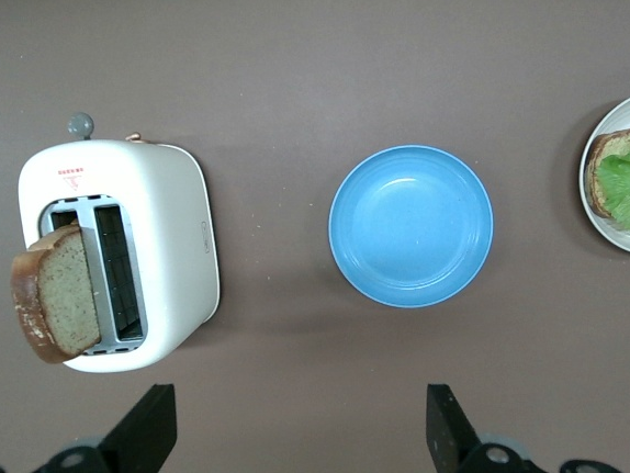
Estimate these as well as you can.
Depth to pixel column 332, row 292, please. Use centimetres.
Close to 55.6 centimetres.
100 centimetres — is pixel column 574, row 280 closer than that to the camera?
yes
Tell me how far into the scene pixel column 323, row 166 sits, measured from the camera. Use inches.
About 21.0 inches.
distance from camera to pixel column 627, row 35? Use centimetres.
About 48.7 centimetres.
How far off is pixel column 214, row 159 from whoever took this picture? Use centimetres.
It's 54.1 centimetres away.
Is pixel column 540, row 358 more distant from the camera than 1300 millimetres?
no
